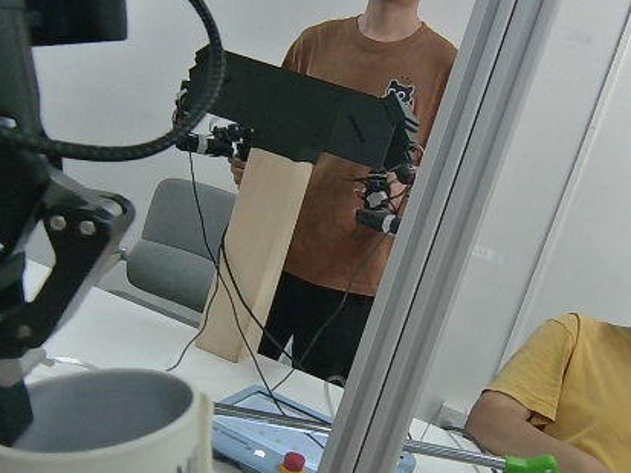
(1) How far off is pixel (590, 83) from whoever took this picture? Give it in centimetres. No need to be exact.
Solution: Approximately 231 cm.
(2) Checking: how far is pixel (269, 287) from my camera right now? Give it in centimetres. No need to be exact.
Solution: That's 137 cm.
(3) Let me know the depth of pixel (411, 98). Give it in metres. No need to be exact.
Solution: Its depth is about 1.68 m.
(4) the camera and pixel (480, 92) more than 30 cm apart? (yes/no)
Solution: Yes
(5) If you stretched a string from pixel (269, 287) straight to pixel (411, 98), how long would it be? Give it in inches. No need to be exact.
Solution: 24 in
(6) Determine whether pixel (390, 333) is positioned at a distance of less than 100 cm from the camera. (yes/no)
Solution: Yes
